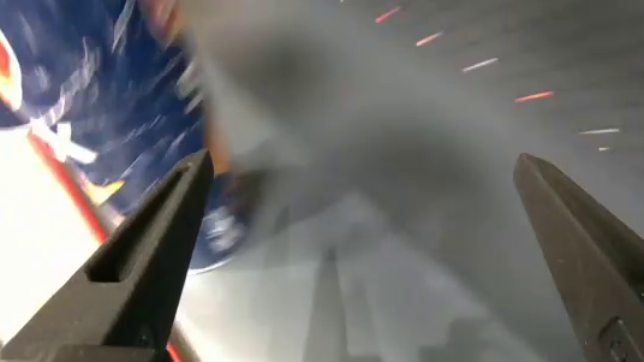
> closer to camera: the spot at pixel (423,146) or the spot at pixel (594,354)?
the spot at pixel (594,354)
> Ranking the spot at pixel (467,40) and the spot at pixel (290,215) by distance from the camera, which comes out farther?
the spot at pixel (467,40)
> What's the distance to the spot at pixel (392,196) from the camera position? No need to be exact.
292 millimeters
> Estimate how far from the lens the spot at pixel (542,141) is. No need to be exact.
316 millimeters
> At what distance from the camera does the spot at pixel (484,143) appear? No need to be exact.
320 millimeters
